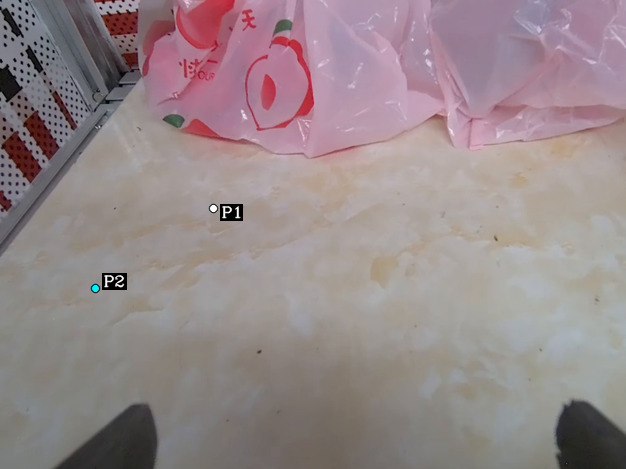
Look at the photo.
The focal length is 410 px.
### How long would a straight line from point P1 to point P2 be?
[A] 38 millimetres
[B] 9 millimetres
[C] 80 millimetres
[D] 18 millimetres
C

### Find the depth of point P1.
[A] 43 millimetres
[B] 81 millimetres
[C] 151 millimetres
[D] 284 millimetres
D

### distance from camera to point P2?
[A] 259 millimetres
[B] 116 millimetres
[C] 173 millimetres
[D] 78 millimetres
A

